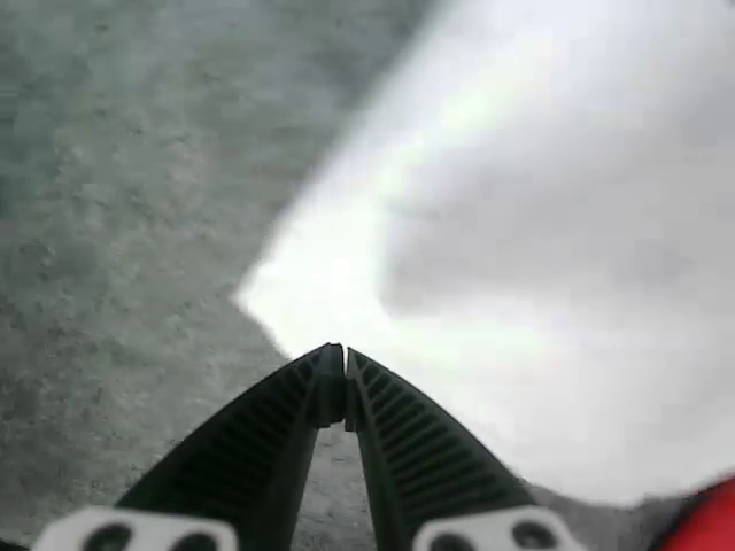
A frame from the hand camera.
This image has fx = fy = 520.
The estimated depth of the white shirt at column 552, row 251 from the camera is 162 millimetres.
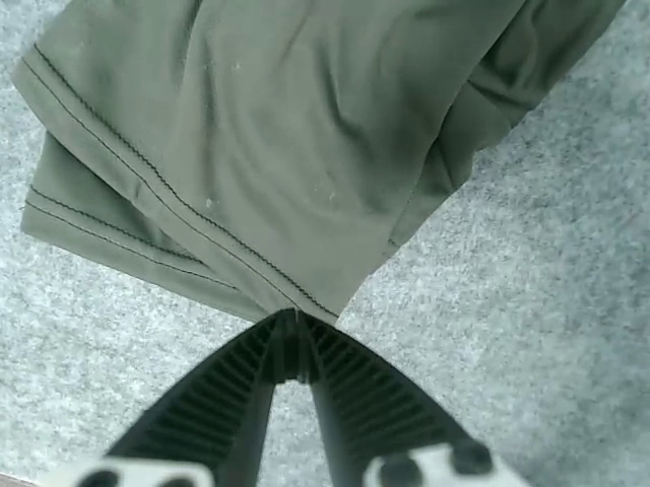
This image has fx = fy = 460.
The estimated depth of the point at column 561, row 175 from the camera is 193 millimetres.
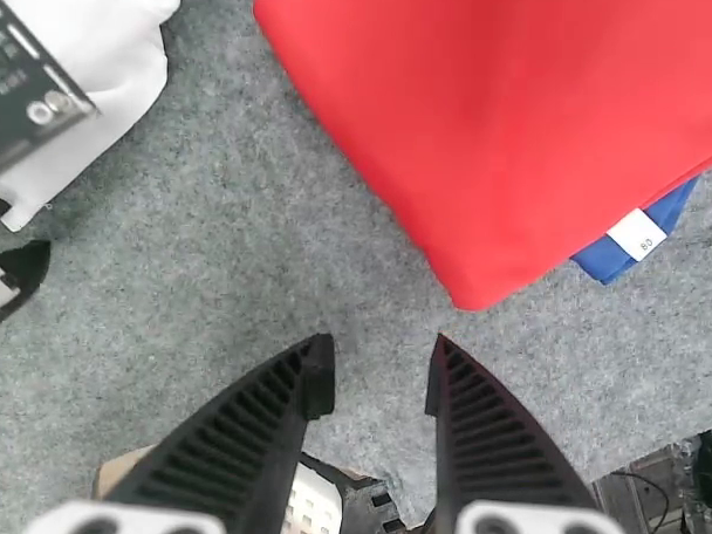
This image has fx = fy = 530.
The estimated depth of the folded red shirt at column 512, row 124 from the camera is 190 millimetres.
